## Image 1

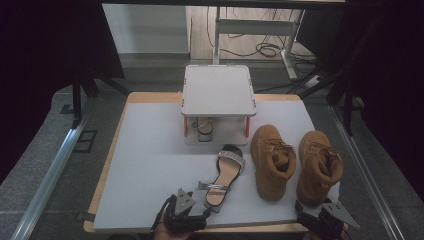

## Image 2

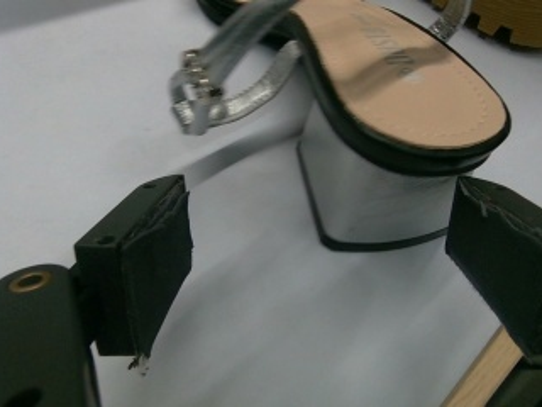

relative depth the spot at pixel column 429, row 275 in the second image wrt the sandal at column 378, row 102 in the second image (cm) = 2.4
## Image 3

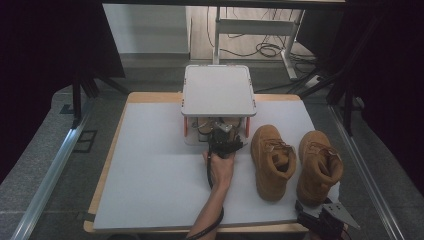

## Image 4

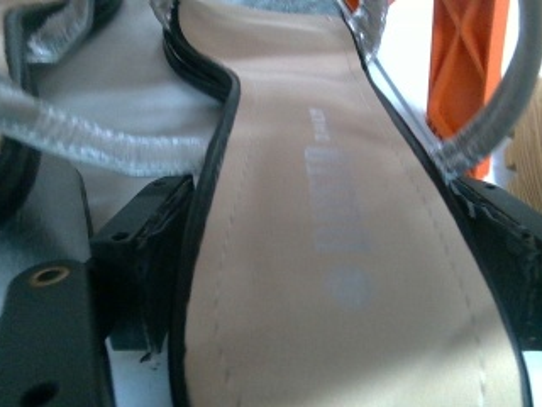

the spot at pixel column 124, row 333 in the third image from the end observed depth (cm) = 7.0
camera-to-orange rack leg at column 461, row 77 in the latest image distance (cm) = 13.3
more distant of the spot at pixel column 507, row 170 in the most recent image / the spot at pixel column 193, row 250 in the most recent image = spot at pixel column 507, row 170 in the most recent image
